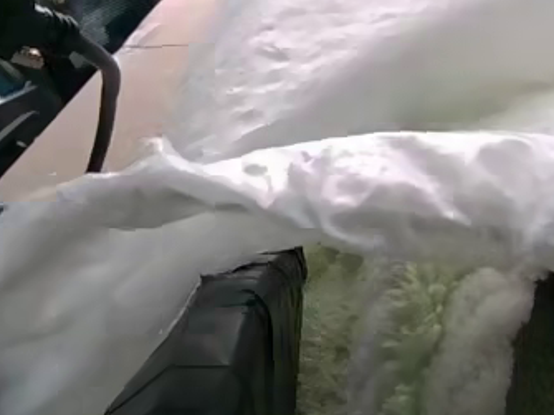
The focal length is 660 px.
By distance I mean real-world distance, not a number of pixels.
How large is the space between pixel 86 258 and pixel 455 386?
6.7cm

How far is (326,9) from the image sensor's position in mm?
128

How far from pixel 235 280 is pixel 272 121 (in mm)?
50

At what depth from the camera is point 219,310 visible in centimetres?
6.9

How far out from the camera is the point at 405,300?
75 millimetres

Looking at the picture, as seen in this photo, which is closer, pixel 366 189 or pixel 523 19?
pixel 366 189

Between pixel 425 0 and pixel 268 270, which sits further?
pixel 425 0

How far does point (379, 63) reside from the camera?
11.7 cm

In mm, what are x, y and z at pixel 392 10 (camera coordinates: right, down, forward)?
(22, -37, 121)

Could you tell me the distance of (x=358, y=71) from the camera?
117 millimetres

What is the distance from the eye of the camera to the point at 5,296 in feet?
0.389

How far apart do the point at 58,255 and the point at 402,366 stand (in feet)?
0.217

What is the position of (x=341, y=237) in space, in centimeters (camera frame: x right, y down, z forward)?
(0.7, 0.3, 6.9)

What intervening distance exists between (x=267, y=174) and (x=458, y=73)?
0.178 feet

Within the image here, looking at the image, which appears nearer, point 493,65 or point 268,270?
point 268,270

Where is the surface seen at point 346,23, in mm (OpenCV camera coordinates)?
(13, -35, 124)

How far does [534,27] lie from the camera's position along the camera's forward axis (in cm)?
11.5

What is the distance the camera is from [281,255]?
7.9cm

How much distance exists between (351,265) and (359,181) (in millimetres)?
21

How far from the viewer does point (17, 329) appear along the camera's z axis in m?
0.117

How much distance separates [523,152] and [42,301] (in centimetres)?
8.5
